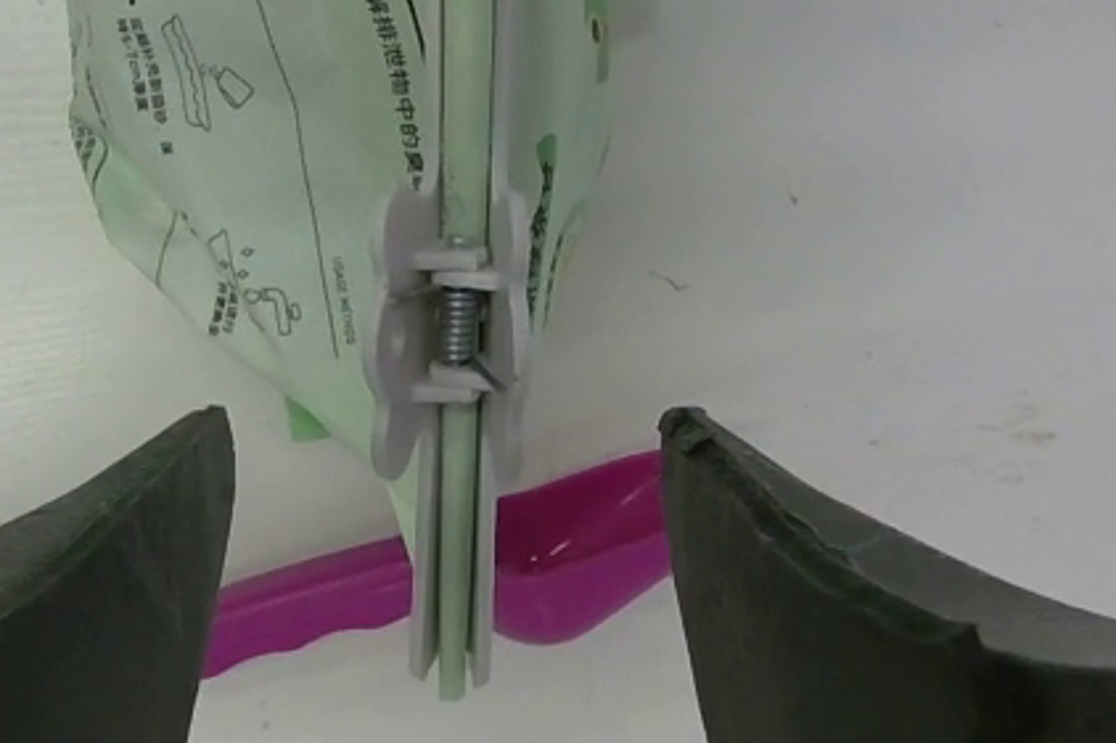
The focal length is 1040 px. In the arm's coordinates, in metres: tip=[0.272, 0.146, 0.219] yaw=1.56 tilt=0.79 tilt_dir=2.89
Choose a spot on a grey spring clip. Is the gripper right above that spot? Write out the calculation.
Grey spring clip: pixel (453, 339)
Spot straight below the gripper: (427, 415)
Offset right in the picture ≈ 0.003 m
Offset up in the picture ≈ 0.013 m
Picture right, in the arm's axes = (cos(yaw), sin(yaw)) = (cos(1.56), sin(1.56)) = (0.011, 1.000)
Picture up, in the arm's axes = (-sin(yaw), cos(yaw)) = (-1.000, 0.011)
Move = offset right × picture right + offset up × picture up = 0.003 × (0.011, 1.000) + 0.013 × (-1.000, 0.011) = (-0.013, 0.003) m
Goal = tip + move = (0.272, 0.146) + (-0.013, 0.003) = (0.259, 0.149) m
Length of the move = √((-0.013)² + 0.003²) = 0.013 m
Lined up (within 0.02 m)? 0.013 < 0.02, so yes
